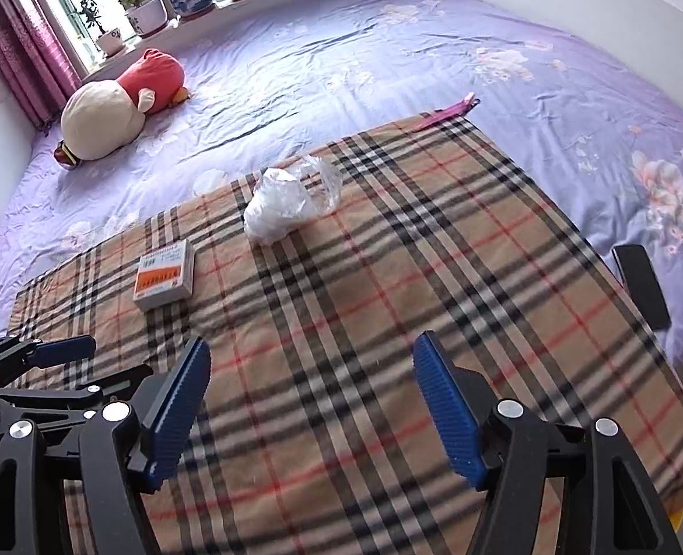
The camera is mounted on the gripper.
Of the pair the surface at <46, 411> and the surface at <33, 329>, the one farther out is the surface at <33, 329>.
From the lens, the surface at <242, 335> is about twenty-three centimetres away.
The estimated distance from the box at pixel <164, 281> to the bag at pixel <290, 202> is twelve centimetres.
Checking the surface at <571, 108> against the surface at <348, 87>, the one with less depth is the surface at <571, 108>.
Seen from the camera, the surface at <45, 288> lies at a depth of thirty-one centimetres.
